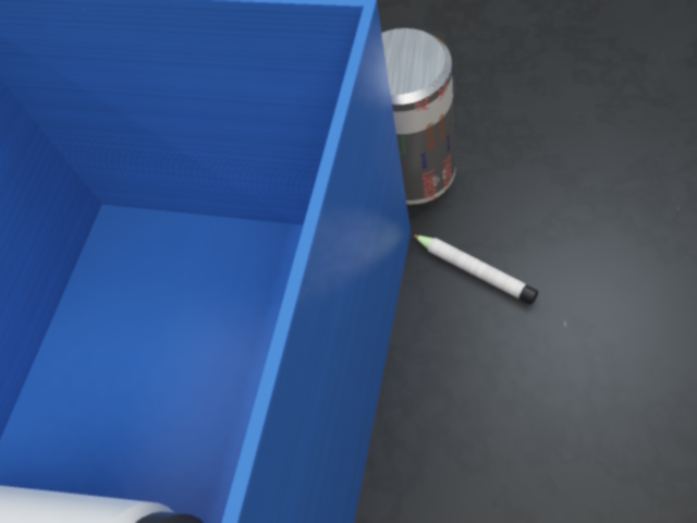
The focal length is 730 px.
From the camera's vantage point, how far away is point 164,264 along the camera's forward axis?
56.3 centimetres

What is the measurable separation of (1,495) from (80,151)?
275mm

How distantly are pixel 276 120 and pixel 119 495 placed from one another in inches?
10.35

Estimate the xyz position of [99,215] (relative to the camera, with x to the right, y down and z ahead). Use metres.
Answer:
(-0.201, -0.037, 0.596)

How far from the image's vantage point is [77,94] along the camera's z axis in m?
0.473

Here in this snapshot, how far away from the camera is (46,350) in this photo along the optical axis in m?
0.542

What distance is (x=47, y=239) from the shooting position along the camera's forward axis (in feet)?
1.766

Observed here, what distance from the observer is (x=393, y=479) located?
46.0 cm

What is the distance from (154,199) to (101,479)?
8.36 inches

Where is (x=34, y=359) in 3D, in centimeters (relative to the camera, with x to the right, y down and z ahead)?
(-22.9, 7.1, 53.9)

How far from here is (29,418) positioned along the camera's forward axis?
517 mm

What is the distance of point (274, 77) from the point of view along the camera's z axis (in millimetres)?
418

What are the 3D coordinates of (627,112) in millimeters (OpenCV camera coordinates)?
(222, -118, 571)

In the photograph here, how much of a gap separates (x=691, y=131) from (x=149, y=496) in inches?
18.66

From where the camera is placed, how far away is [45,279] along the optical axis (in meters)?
0.541

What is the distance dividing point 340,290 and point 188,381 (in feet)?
0.676

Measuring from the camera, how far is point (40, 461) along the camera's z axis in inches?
19.68
